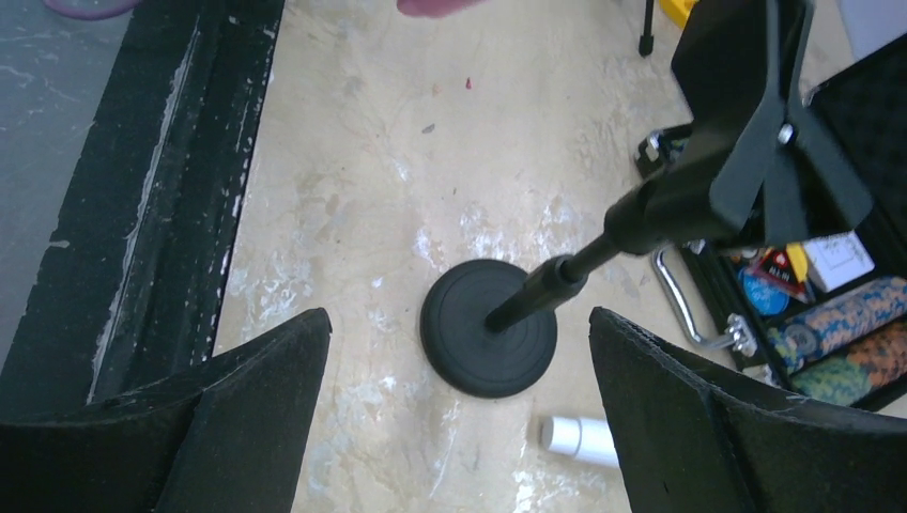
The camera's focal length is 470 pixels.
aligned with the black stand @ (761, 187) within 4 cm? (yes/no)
No
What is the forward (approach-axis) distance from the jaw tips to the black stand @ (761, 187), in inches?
Roughly 0.4 in
